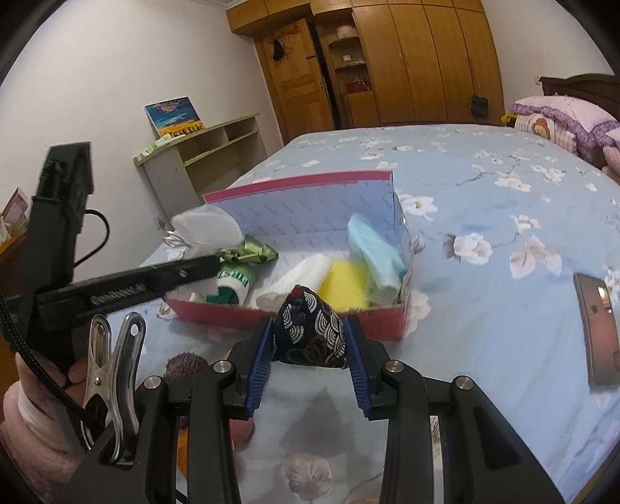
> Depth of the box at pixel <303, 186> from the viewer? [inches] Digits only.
11.5
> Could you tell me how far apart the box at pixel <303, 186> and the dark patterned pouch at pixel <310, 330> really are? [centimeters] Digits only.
22.6
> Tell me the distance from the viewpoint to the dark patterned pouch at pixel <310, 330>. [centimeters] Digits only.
10.5
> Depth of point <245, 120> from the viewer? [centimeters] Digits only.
182.7
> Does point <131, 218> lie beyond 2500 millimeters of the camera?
Nope.
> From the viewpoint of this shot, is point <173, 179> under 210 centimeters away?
Yep.
